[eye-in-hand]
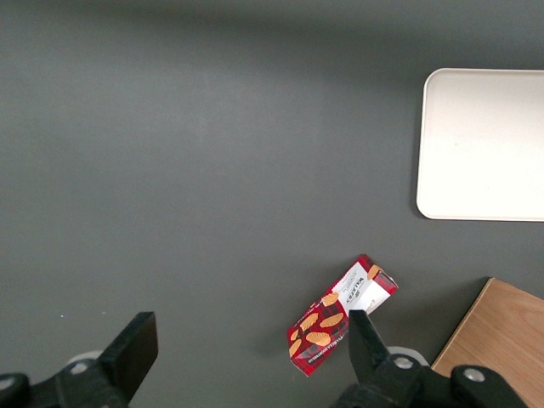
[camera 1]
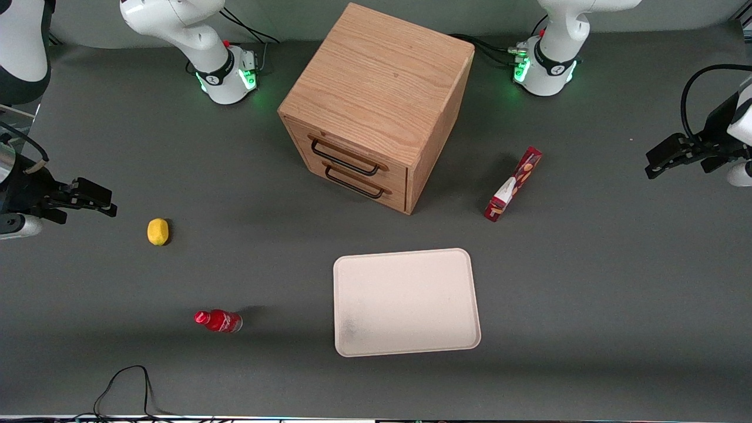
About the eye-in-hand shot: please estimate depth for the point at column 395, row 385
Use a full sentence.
The point at column 395, row 385 lies at roughly 0.093 metres from the camera.
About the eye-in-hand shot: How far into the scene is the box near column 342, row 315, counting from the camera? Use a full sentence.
From the look of it, the box near column 342, row 315 is 0.548 metres from the camera.
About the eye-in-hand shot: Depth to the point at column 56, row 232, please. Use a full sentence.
The point at column 56, row 232 sits 0.623 metres from the camera.
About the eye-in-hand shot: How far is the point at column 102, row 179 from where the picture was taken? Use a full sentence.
The camera is separated from the point at column 102, row 179 by 0.610 metres.
